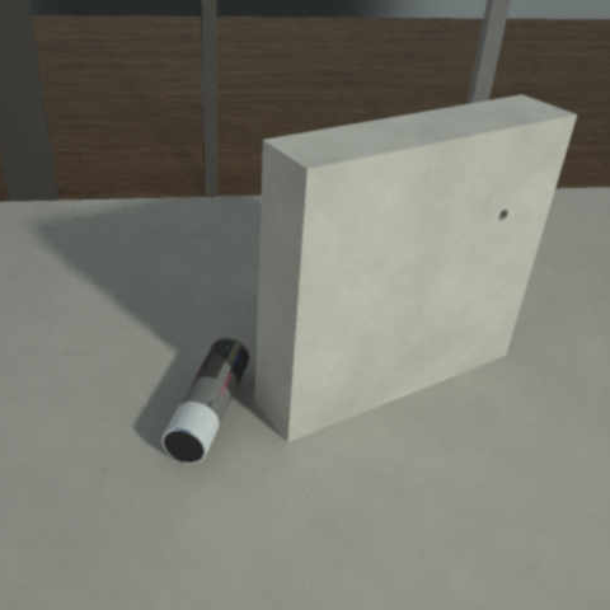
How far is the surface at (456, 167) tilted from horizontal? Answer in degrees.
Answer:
90
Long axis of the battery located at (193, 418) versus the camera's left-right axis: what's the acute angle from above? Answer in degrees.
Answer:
78
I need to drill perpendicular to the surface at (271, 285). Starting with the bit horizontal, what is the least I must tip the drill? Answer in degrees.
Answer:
0
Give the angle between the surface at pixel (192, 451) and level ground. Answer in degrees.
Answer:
90
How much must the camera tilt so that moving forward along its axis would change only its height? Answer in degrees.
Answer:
56
